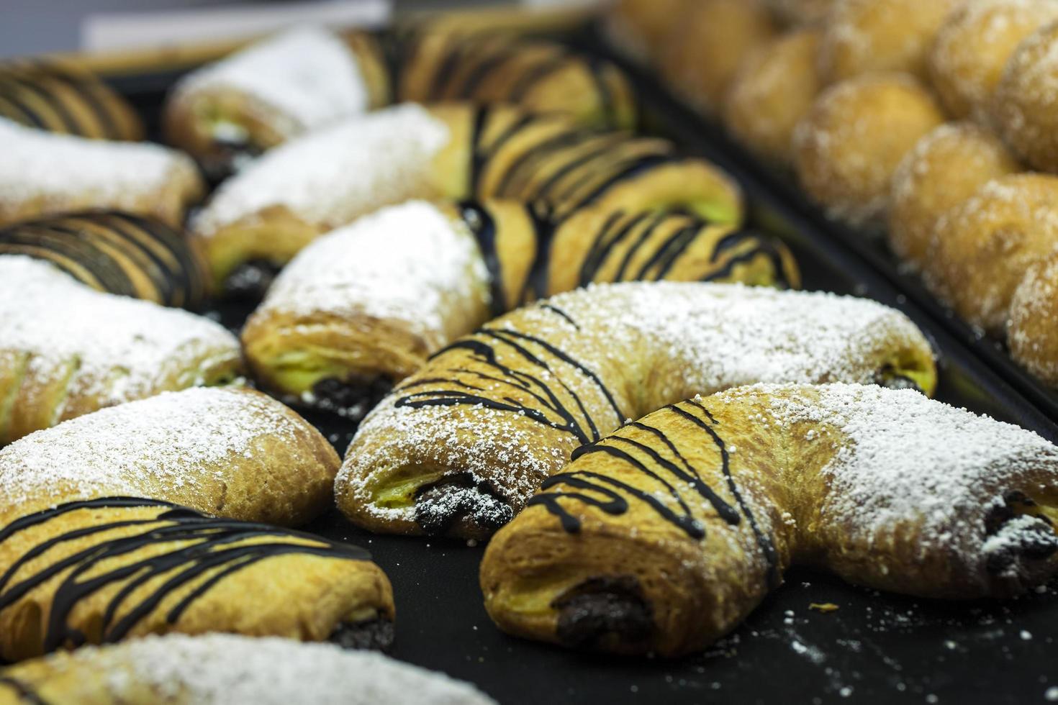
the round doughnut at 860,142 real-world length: 0.060 meters
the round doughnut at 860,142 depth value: 0.702 meters
